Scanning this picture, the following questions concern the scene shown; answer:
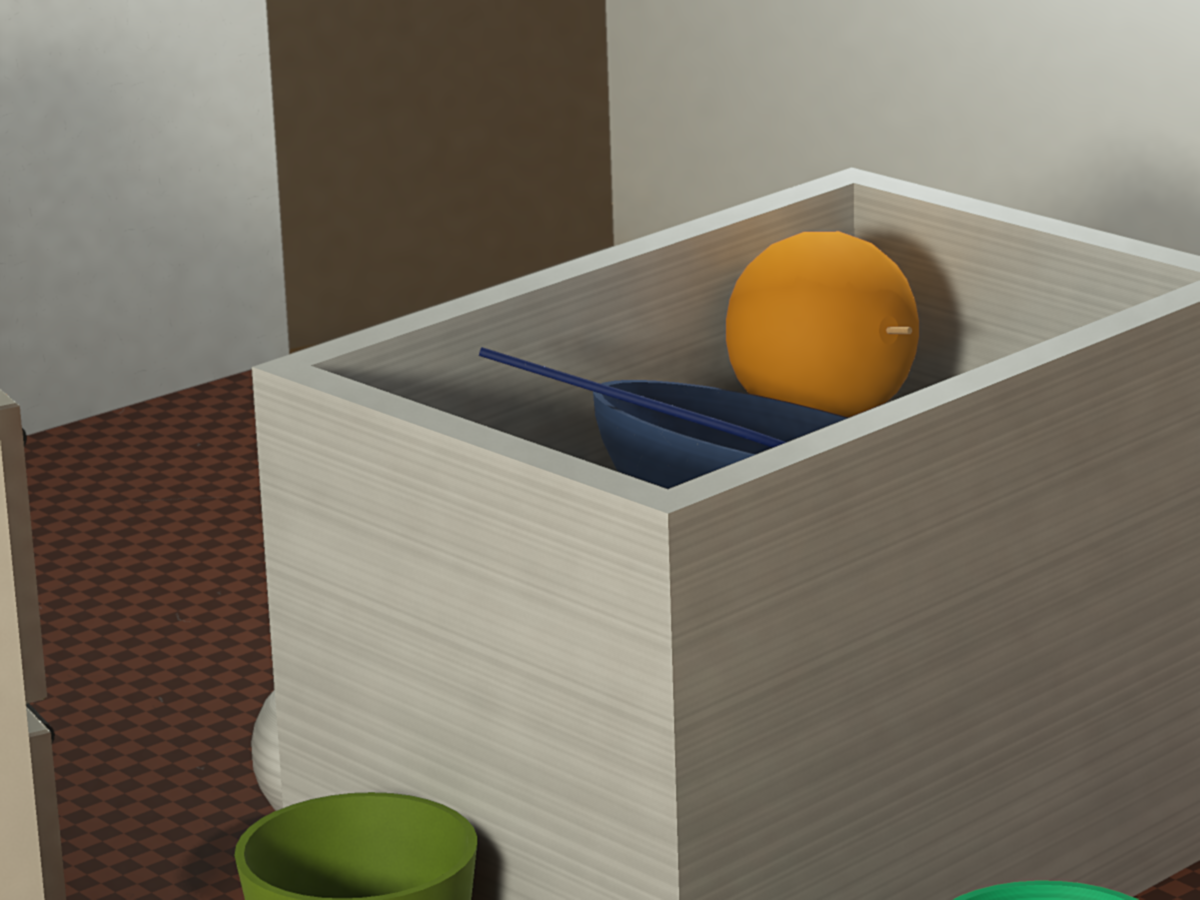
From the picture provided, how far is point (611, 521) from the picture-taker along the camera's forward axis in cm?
118.8

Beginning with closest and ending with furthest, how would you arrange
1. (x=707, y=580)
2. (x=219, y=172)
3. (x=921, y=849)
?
(x=707, y=580) < (x=921, y=849) < (x=219, y=172)

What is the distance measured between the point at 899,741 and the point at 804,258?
0.21 meters

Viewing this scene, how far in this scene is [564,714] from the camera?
1.23 metres

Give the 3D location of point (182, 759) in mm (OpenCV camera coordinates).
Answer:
(-166, 123, 1528)

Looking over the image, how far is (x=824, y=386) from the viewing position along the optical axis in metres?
1.40

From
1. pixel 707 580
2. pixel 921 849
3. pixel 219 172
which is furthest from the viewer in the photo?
pixel 219 172

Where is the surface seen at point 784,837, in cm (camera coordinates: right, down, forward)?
(6.0, 12.6, 124.5)

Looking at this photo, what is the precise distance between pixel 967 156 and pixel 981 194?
0.02 m

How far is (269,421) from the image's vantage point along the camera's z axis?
1305 mm

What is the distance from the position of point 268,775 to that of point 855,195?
0.32m

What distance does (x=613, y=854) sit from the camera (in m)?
1.23

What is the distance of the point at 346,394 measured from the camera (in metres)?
1.28

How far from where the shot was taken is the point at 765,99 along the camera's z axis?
1.99 metres

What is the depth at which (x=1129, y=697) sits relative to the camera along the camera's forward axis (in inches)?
53.62

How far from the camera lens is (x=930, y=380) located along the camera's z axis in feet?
4.84

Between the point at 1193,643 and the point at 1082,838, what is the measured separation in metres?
0.08

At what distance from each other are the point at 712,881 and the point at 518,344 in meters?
0.24

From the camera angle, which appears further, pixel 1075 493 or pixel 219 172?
pixel 219 172

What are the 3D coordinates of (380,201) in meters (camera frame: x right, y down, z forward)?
(-0.226, -0.256, 3.953)

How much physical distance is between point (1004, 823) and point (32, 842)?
1.090 feet

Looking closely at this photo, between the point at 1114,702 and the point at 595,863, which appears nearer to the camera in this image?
the point at 595,863
